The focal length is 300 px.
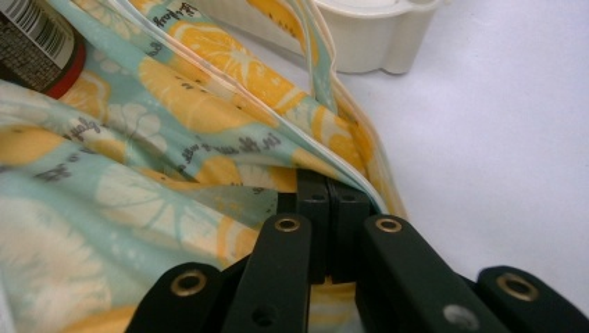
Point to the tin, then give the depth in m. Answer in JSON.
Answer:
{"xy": [39, 49], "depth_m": 0.132}

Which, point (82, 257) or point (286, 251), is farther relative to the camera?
point (82, 257)

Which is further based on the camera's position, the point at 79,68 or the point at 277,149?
the point at 79,68

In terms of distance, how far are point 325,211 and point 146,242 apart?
2.23 inches

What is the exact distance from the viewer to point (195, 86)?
0.110 m

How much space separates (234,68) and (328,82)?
3.5 centimetres

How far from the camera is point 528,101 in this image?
0.448ft

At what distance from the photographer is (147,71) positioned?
114 millimetres

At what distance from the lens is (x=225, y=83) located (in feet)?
0.348

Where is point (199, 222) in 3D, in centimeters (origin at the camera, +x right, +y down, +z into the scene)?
(-3.0, 1.8, 9.5)

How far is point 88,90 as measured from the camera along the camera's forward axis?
0.148 meters

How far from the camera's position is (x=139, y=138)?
0.407ft

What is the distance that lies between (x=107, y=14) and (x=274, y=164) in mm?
89

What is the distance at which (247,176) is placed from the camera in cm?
10.9

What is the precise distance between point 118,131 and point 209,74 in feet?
0.167

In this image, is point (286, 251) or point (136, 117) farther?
point (136, 117)

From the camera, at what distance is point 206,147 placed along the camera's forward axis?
0.376 feet

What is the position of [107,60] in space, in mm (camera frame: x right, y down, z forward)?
(-97, -56, 156)
